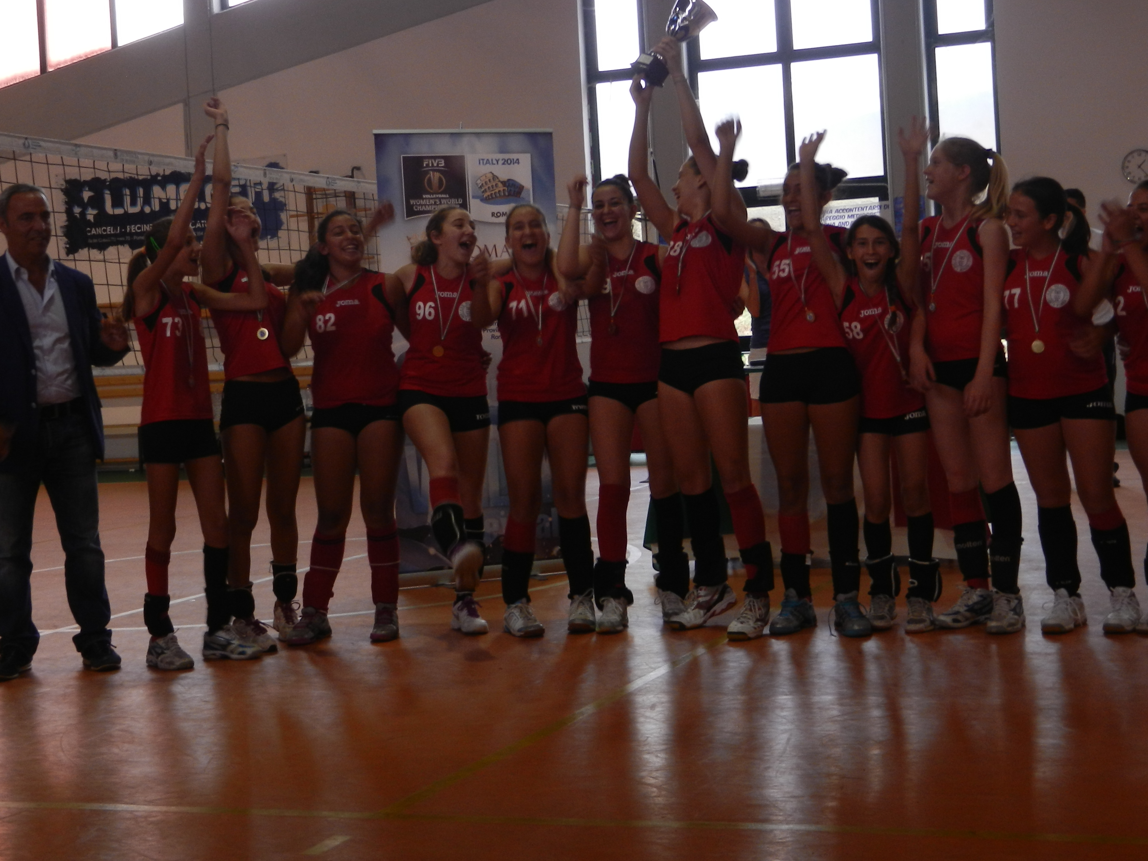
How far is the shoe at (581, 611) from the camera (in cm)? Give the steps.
Edges: (588, 589), (588, 633)
Real size parallel to the image plane ≈ 16.8 cm
Size in pixels = 633 - 589 = 44 px
Focal length ≈ 1770 px
Depth = focal length · real size / size in pixels = 1770 · 16.8 / 44 = 675.8 cm
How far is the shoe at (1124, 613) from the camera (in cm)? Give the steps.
Edges: (1121, 586), (1121, 634)
Real size parallel to the image plane ≈ 16.5 cm
Size in pixels = 634 - 586 = 48 px
Depth = focal length · real size / size in pixels = 1770 · 16.5 / 48 = 608.4 cm
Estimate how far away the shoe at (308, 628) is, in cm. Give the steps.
Edges: (287, 634), (331, 634)
Real size parallel to the image plane ≈ 16.9 cm
Size in pixels = 331 - 287 = 44 px
Depth = focal length · real size / size in pixels = 1770 · 16.9 / 44 = 679.8 cm
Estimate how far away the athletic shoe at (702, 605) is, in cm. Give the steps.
Edges: (669, 624), (729, 585)
Real size parallel to the image plane ≈ 26.4 cm
Size in pixels = √((729 - 669)² + (624 - 585)²) = 72 px
Depth = focal length · real size / size in pixels = 1770 · 26.4 / 72 = 649.0 cm
